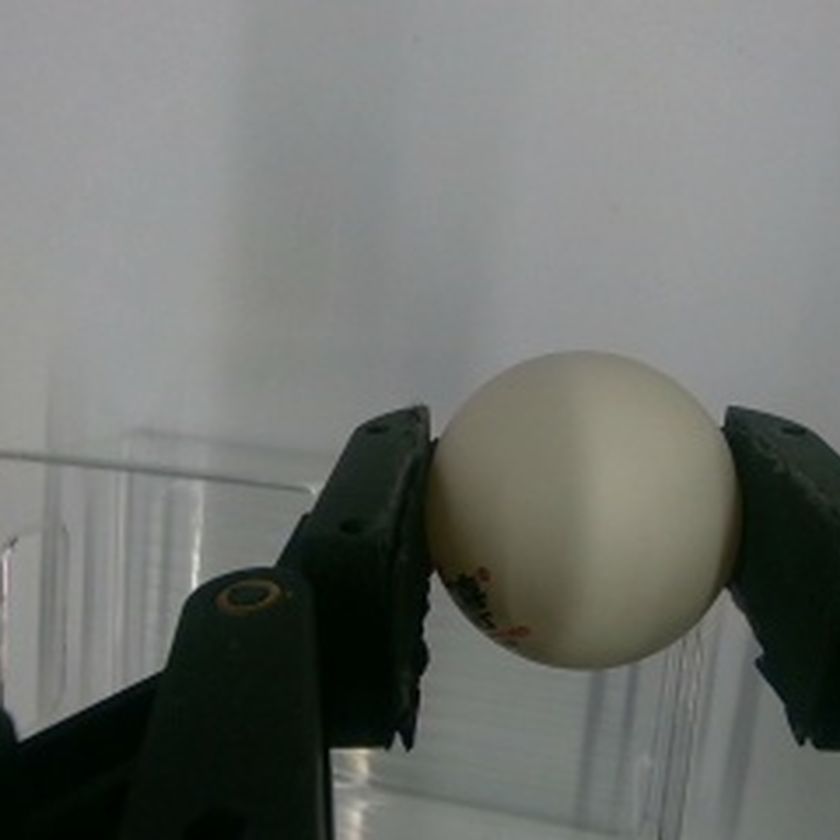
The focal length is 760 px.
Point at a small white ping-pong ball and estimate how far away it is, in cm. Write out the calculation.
Position in the image: (579, 516)
Endpoints: (428, 509), (736, 509)
Size in the image = 736 - 428 = 308 px
Real size ≈ 3.3 cm
Distance from the camera = focal length · real size / size in the image = 760 · 3.3 / 308 = 8.1 cm
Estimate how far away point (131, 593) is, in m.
0.360
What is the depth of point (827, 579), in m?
0.065
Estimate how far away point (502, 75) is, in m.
0.301
